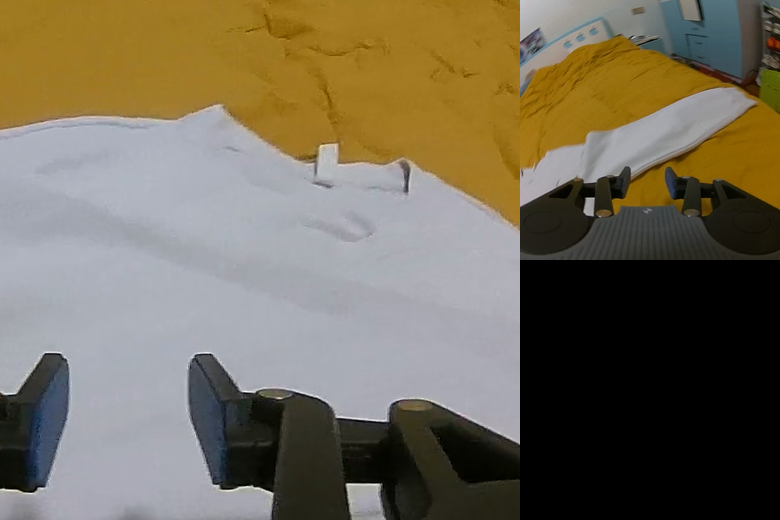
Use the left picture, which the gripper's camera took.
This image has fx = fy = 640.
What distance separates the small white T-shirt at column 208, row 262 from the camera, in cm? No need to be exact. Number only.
34
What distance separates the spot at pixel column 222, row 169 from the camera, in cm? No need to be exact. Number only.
40
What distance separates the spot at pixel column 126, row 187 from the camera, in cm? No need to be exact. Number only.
35
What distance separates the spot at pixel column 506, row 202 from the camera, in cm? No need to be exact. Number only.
53
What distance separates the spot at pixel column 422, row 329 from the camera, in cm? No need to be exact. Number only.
38
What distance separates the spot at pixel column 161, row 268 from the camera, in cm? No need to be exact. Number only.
32
